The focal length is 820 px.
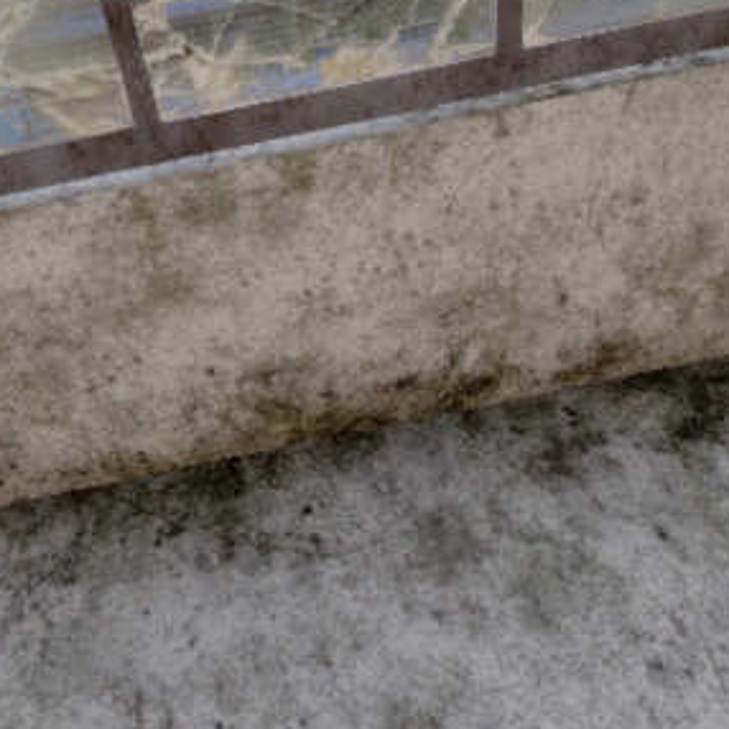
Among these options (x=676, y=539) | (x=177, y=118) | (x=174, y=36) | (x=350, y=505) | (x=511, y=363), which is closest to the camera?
(x=177, y=118)

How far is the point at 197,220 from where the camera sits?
1650mm

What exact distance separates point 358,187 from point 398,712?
1.03 metres

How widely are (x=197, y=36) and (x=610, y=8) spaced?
30.0 ft

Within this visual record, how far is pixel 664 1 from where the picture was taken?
17.5 metres

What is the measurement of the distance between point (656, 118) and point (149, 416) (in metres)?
1.30

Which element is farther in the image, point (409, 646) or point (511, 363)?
point (511, 363)

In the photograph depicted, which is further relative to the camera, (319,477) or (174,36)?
(174,36)

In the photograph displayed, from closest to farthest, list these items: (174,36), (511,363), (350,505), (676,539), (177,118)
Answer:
(177,118), (676,539), (350,505), (511,363), (174,36)

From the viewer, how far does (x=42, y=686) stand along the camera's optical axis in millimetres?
1639

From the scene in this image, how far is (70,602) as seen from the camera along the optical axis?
1790 millimetres

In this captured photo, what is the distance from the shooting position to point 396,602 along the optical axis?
68.5 inches

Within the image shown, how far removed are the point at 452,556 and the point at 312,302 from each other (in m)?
0.64

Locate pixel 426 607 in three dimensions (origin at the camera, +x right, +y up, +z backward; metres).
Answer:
(0.12, -0.50, -1.73)

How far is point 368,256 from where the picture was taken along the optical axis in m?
1.80

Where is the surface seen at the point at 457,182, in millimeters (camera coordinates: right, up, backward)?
(185, 384, -1733)

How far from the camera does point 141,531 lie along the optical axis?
76.0 inches

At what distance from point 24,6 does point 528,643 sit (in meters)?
21.4

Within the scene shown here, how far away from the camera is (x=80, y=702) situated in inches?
63.4

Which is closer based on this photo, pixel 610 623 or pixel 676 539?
pixel 610 623

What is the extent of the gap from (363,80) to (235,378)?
2.45 ft

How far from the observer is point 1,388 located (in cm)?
180

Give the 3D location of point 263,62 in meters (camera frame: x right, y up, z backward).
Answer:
(-2.22, 6.47, -17.14)
